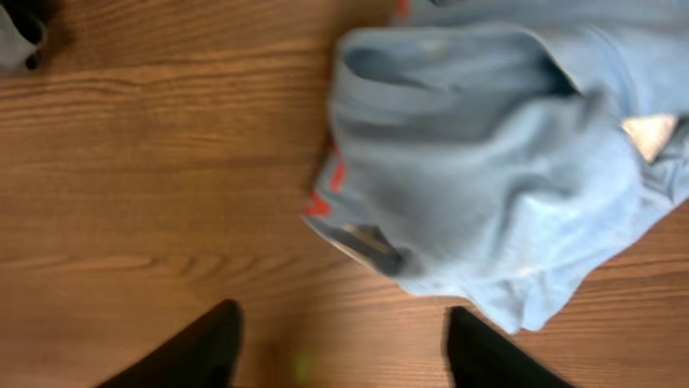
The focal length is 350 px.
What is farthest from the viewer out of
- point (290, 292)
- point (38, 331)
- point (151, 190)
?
point (38, 331)

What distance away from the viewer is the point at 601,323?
28.2 cm

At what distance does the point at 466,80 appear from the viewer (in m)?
0.187

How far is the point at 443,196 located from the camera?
0.613 ft

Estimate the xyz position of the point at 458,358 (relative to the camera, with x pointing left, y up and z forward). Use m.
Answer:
(-0.027, -0.040, 0.085)

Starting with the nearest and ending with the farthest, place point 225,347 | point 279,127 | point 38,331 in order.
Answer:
point 225,347
point 279,127
point 38,331

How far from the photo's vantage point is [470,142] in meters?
0.178

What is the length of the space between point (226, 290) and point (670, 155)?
13.26 inches

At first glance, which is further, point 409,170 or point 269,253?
point 269,253

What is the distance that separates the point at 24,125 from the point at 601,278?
458mm

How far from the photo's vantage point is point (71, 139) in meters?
0.269

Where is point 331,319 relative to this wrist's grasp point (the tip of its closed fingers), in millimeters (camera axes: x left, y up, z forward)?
(13, -81, 228)

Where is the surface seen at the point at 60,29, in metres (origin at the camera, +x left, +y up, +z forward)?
(0.189, 0.109, 0.229)

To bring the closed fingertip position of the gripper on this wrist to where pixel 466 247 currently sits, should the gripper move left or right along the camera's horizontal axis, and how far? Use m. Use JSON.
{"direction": "right", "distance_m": 0.065}

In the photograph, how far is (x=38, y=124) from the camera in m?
0.266

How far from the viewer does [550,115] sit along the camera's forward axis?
16.7cm

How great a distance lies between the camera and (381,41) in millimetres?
185

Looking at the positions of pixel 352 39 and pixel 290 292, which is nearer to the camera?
pixel 352 39

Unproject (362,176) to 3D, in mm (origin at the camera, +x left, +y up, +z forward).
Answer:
(-10, 11, 209)

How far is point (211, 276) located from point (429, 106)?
0.802 ft

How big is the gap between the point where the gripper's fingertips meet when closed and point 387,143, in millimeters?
119

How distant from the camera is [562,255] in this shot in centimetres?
19.5

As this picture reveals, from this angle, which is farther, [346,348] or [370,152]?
[346,348]

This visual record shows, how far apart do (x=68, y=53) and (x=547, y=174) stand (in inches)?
12.14

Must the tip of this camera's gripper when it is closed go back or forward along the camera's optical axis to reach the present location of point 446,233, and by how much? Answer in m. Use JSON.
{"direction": "forward", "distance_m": 0.093}

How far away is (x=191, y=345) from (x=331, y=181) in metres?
0.172

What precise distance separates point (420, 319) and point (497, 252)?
144mm
